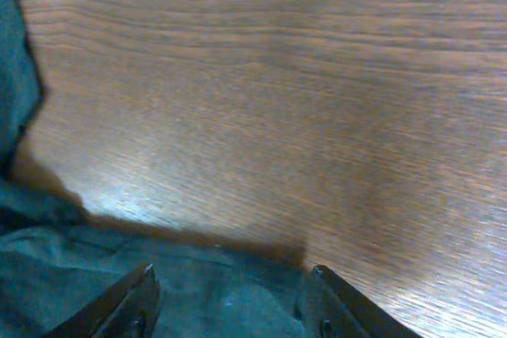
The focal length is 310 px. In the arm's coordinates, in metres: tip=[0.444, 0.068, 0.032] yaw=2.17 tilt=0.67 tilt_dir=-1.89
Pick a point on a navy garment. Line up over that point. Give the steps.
Navy garment: at (25, 263)
Where the gripper would land: (272, 256)
Error right in the image ≈ -0.159 m
Error up in the image ≈ -0.018 m
Image right, in the arm's axes = (cos(yaw), sin(yaw)) = (cos(2.17), sin(2.17)) = (-0.564, 0.826)
Image up, in the arm's axes = (-sin(yaw), cos(yaw)) = (-0.826, -0.564)
Move = error right · image right + error up · image up = -0.159 · (-0.564, 0.826) + (-0.018) · (-0.826, -0.564) = (0.105, -0.121) m
New position = tip + move = (0.444, 0.068) + (0.105, -0.121) = (0.549, -0.053) m
Length of the move = √(0.105² + (-0.121)²) = 0.160 m
Lined up before moving (within 0.02 m)? 0.160 ≥ 0.02, so no
